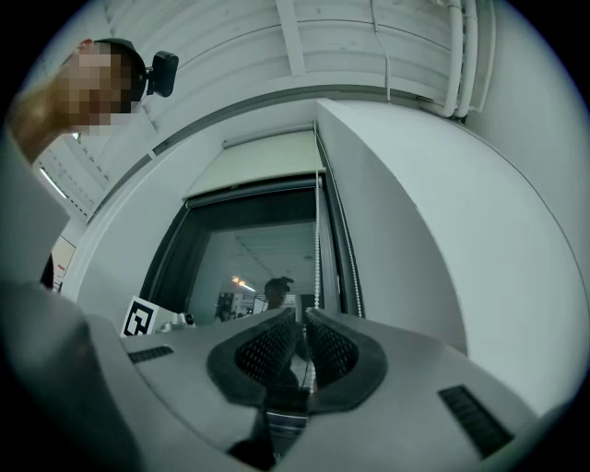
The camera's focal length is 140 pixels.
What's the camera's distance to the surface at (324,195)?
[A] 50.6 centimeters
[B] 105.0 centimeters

A

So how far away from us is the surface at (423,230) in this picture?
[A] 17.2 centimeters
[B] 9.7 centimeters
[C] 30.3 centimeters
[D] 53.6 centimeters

B

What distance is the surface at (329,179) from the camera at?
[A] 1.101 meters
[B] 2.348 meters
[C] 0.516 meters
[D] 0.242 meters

C

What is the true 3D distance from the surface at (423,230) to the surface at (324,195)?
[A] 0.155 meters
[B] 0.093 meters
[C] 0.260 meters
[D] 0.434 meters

D

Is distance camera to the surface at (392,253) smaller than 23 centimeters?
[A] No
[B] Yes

B

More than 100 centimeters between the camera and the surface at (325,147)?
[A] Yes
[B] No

B

